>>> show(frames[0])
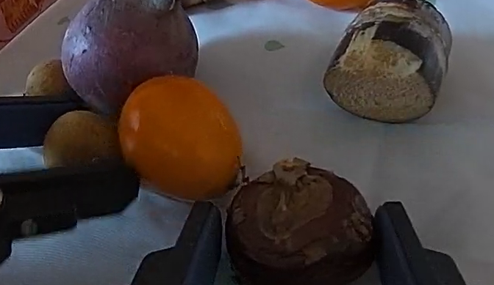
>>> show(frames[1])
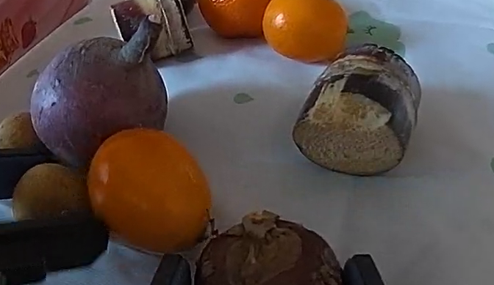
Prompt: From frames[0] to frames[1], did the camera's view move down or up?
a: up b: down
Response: a

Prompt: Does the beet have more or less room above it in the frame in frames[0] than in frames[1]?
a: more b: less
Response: b

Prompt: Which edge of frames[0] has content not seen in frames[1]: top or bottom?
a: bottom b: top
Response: a

